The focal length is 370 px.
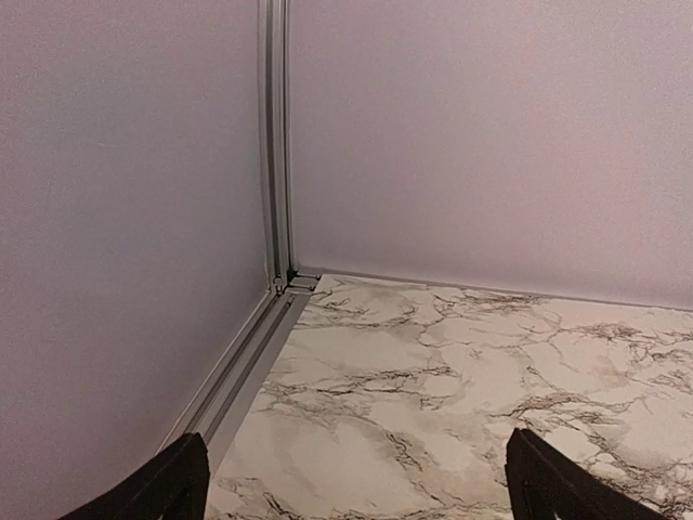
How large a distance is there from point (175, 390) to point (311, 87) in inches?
15.13

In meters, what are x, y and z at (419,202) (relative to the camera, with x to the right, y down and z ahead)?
(0.087, -0.085, 0.466)

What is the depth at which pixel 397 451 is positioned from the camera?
25.1 centimetres

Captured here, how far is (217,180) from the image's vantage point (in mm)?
356

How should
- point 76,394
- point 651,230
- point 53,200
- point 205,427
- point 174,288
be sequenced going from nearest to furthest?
point 53,200, point 76,394, point 205,427, point 174,288, point 651,230

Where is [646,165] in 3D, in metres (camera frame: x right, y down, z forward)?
(0.398, -0.139, 0.372)

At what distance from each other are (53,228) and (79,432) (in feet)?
0.456

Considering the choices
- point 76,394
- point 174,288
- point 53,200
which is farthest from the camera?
point 174,288

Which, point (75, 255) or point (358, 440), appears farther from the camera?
point (358, 440)

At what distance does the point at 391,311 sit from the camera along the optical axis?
1.371 feet

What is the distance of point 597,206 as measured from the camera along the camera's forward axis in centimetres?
41.5

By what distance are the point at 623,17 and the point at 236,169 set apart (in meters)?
0.523

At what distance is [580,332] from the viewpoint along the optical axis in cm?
37.9

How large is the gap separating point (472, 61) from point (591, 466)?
43.7 cm

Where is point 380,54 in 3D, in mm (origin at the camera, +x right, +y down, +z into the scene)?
(34, -259, 393)

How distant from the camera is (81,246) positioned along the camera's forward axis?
19.3 centimetres

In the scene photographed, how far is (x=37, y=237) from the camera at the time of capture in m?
0.157

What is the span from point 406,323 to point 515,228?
0.203m

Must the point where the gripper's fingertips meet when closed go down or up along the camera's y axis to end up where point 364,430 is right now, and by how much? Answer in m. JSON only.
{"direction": "down", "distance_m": 0.075}

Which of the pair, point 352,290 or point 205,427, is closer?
point 205,427

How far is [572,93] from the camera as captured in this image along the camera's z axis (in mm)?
362

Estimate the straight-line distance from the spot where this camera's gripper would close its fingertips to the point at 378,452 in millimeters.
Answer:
180

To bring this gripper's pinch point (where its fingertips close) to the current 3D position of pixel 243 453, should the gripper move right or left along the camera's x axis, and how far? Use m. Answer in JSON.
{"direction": "left", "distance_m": 0.084}

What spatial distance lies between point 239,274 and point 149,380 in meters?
0.188

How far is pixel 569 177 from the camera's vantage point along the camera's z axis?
40.8cm

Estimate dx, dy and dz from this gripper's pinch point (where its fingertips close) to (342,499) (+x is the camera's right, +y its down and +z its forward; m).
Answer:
(-0.008, 0.104, 0.120)

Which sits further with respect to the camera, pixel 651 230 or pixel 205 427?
pixel 651 230
